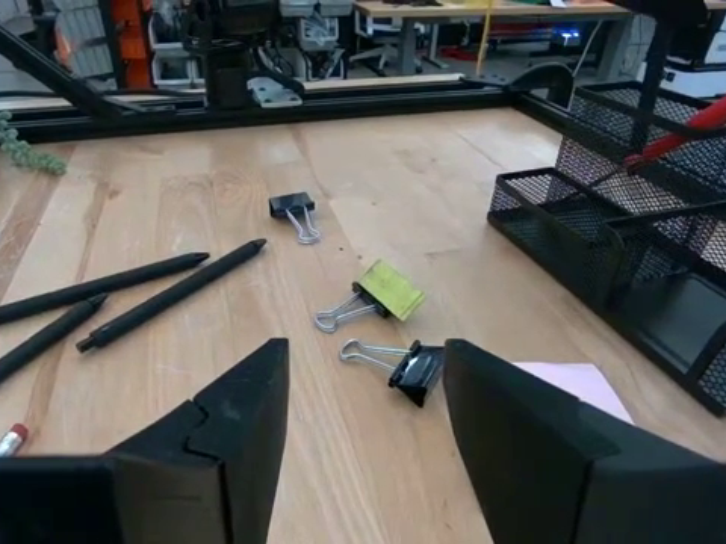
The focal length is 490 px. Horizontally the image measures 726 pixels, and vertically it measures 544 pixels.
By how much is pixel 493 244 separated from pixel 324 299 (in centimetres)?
14.2

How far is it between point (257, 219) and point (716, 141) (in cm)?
30.0

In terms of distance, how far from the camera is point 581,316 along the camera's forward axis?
30.7 cm

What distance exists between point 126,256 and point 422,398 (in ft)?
0.761

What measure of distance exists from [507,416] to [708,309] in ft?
0.992

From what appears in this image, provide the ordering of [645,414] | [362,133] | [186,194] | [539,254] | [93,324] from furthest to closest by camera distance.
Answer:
1. [362,133]
2. [186,194]
3. [539,254]
4. [93,324]
5. [645,414]

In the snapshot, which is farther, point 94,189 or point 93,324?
point 94,189

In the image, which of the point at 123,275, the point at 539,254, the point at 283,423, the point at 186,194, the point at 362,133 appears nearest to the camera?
the point at 283,423

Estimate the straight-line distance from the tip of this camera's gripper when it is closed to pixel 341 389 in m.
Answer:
0.145

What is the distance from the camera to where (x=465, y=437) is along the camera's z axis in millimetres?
95

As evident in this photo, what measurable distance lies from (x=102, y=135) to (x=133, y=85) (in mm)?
2026

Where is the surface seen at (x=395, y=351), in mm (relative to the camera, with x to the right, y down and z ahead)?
(17, 43, 270)

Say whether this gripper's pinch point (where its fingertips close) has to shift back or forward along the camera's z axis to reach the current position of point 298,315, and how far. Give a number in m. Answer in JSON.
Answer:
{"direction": "forward", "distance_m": 0.184}

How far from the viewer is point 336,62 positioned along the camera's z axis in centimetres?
210.4

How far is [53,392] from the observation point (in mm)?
233

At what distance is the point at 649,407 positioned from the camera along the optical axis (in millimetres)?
252

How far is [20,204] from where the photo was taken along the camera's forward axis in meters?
0.392

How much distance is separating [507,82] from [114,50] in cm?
213.0

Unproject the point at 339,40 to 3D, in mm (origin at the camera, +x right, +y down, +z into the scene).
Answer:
(-104, -978, 2059)

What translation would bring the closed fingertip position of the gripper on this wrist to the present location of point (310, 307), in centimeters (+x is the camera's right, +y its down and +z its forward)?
(-3.3, 0.3, 19.1)

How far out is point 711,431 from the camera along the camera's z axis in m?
0.242

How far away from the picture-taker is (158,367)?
25.1 centimetres

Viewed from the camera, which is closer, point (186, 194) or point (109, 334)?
point (109, 334)

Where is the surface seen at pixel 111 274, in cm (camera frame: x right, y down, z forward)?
(-17.2, 0.2, 31.8)

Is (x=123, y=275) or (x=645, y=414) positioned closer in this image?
(x=645, y=414)

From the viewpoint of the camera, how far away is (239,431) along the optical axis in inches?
2.52

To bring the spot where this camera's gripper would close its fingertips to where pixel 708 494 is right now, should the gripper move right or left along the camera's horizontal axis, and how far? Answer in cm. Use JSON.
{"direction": "right", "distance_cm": 2.9}
